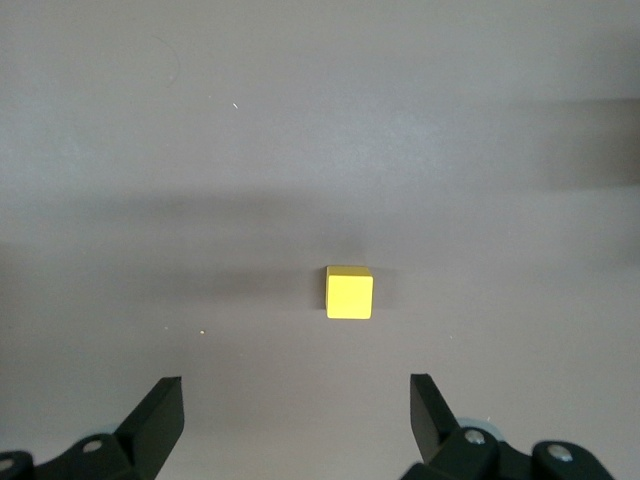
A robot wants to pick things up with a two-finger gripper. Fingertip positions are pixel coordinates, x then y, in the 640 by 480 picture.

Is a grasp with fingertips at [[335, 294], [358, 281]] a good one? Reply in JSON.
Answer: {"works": false, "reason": "too_narrow"}

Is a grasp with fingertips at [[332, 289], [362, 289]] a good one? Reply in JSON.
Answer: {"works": false, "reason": "too_narrow"}

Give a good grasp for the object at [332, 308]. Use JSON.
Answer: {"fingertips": [[317, 288], [377, 289]]}

